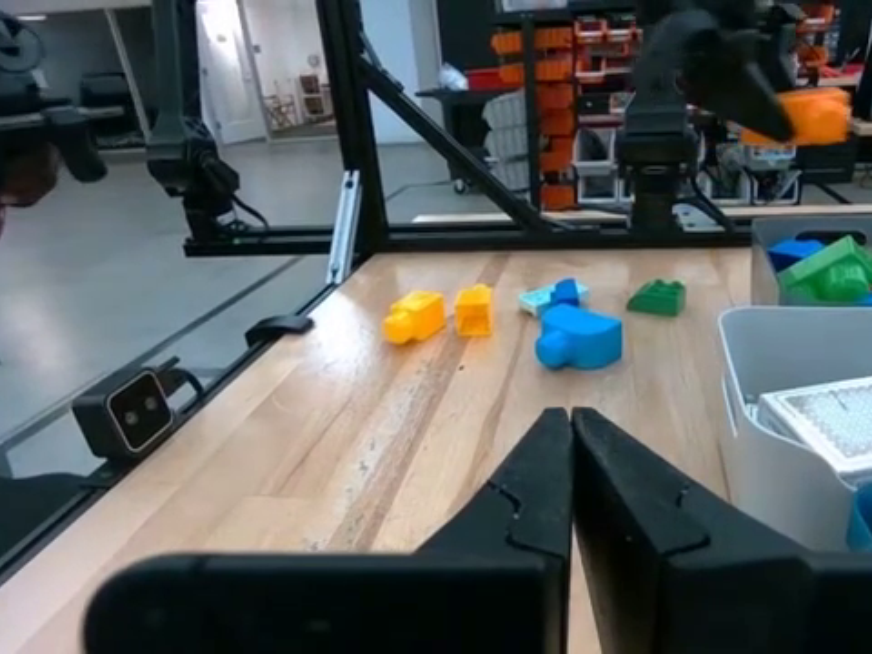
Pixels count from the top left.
Q1. how wide would u say the small yellow plastic brick at (415, 320) is
Round it.
A1. 2 inches

